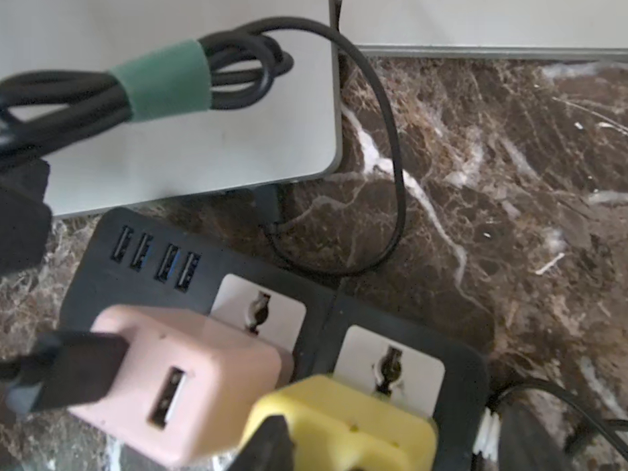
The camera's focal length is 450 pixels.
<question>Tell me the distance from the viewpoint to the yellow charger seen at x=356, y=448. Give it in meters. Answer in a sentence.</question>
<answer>The distance from the camera to the yellow charger seen at x=356, y=448 is 0.104 meters.</answer>
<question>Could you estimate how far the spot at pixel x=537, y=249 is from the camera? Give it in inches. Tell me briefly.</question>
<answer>The depth of the spot at pixel x=537, y=249 is 6.3 inches.</answer>
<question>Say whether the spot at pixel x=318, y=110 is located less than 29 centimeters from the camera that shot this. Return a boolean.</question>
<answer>true</answer>
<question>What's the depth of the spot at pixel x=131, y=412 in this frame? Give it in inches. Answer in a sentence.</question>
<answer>The camera sees the spot at pixel x=131, y=412 at a depth of 4.8 inches.</answer>
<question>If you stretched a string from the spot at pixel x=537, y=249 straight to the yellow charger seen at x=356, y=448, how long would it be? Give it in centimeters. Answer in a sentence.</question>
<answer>The segment joining the spot at pixel x=537, y=249 and the yellow charger seen at x=356, y=448 has a length of 10.1 centimeters.</answer>
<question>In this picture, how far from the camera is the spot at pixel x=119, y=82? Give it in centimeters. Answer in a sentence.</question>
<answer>The range from the camera to the spot at pixel x=119, y=82 is 10.3 centimeters.</answer>
